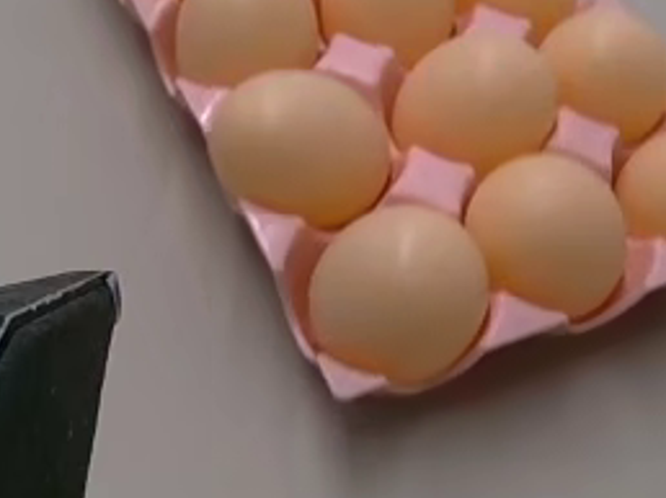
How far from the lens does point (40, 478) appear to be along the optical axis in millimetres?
78

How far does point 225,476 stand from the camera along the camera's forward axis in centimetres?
23.1

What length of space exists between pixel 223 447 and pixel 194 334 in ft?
0.12

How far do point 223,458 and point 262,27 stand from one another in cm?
11.6

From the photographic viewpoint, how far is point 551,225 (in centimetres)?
23.4

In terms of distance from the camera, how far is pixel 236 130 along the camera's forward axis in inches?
9.83

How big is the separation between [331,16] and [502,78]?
58mm

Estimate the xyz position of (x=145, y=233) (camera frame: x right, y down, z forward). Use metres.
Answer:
(-0.052, -0.004, 0.284)

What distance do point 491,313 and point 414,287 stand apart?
0.081 ft

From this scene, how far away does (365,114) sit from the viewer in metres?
0.26

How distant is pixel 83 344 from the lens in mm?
92

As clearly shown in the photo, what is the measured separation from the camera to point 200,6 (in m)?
0.28

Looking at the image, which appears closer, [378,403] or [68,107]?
[378,403]

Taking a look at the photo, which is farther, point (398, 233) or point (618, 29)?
point (618, 29)

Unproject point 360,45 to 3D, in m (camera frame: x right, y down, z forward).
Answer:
(0.008, -0.057, 0.287)

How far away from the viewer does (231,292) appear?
27.1cm

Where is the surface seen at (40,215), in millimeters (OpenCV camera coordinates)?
(-81, -9, 285)

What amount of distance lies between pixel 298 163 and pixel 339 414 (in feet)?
0.20

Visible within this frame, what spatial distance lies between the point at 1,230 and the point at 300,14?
10.2 centimetres

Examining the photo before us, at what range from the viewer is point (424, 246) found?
0.733 feet
